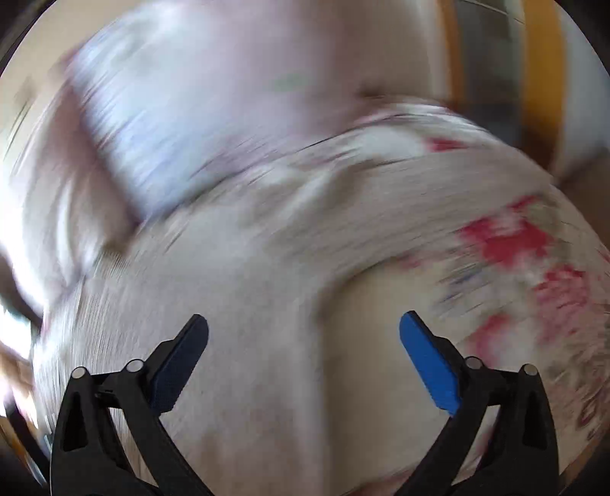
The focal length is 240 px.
does pixel [204, 133] sit closer to the lens than pixel [437, 69] does
(yes/no) Yes
Compared with pixel [276, 435], is pixel [166, 137] closer to the camera? (yes/no) No
23 centimetres — is pixel [428, 395] closer than that to the camera? (yes/no) Yes
Camera-to-pixel [184, 231] range? Roughly is fine. Say it as you would aloud. Twenty-nine centimetres
Could you work out the distance between pixel [437, 69] and pixel [204, 133]? Roughly is fine. Say it as you would aloud. Forty-eight centimetres
How much distance separates the camera from pixel [105, 290]? Roughly is fine. Say it as you would aloud. Twenty-seven centimetres
Please compute the straight-line distance between pixel [428, 395] and pixel [166, 137]. Roughly is fine. Say it as you would aloud. Thirty-nine centimetres
What's the spatial distance between pixel [105, 290] and pixel [184, 231]? Roughly is fine. Say it as you would aloud. Eighteen centimetres
